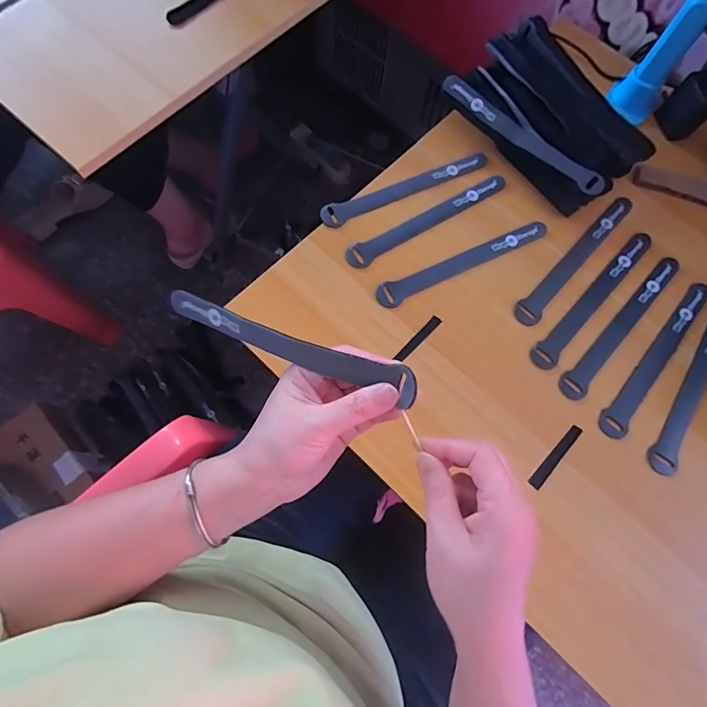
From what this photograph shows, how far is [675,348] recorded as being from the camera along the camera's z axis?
41.9 centimetres

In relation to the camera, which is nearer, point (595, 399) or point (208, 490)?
point (208, 490)

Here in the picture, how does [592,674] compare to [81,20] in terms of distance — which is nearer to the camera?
[592,674]

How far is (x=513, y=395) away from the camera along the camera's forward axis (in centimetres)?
39.0

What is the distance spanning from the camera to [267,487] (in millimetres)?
257

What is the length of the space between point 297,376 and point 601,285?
35.3 cm

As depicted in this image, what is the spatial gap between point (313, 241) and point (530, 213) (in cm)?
24.4

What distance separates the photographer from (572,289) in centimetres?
43.4

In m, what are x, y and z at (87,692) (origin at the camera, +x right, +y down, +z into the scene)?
(-0.108, 0.138, 0.169)

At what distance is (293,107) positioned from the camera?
1.12 m

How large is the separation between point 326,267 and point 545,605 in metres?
0.36

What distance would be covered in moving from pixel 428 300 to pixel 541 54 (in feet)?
1.11

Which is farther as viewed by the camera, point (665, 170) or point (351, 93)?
point (351, 93)

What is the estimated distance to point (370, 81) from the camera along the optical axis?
1039 millimetres

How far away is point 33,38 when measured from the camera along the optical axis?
1.567 ft

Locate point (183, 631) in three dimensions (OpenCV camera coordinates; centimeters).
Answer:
(-8.7, 14.3, 21.3)

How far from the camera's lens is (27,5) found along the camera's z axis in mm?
489

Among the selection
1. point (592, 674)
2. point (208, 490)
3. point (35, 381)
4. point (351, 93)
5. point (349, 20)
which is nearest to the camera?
point (208, 490)

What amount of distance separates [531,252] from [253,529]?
394 millimetres

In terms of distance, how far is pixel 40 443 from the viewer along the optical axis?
2.320 ft

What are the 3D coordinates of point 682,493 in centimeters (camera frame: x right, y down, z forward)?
(29.4, 12.5, 37.0)

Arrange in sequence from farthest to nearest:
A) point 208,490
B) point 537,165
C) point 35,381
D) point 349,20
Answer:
point 349,20, point 35,381, point 537,165, point 208,490

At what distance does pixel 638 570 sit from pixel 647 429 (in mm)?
125
